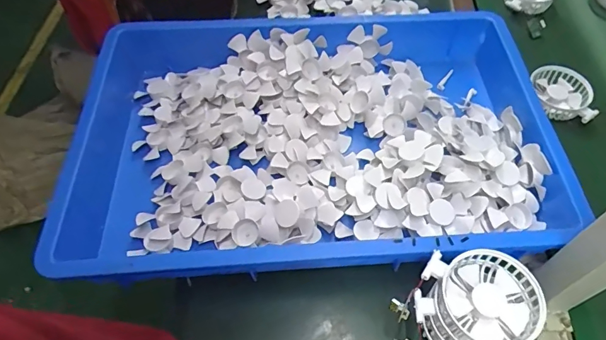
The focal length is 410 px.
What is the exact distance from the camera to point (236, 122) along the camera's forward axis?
557mm

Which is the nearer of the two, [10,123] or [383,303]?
[383,303]

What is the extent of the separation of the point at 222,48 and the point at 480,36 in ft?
1.260

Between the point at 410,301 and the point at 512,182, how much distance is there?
0.209m

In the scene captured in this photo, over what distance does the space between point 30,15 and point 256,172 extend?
0.984m

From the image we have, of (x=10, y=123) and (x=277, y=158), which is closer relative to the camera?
(x=277, y=158)

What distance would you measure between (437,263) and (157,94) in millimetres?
459

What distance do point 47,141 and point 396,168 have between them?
122.9cm

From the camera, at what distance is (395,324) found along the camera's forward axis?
433mm

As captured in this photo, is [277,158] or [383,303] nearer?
[383,303]

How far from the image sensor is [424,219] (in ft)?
1.500

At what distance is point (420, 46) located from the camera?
0.627 m

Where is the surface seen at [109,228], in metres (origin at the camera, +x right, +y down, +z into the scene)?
(-0.226, 0.070, 0.496)

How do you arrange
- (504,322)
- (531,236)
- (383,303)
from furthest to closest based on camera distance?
1. (383,303)
2. (531,236)
3. (504,322)

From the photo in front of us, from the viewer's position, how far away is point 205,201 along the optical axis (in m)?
0.503

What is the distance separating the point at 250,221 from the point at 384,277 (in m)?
0.167

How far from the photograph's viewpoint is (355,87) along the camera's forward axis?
0.583 meters

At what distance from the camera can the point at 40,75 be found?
1.455 metres

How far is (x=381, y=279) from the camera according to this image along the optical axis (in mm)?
459

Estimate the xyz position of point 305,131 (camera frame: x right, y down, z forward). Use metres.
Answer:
(0.004, -0.051, 0.553)

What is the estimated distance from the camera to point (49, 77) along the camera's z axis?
145.0 cm

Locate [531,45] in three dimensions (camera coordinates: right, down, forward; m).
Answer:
(0.395, -0.215, 0.692)

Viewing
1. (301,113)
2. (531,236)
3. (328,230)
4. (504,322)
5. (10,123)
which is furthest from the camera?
(10,123)
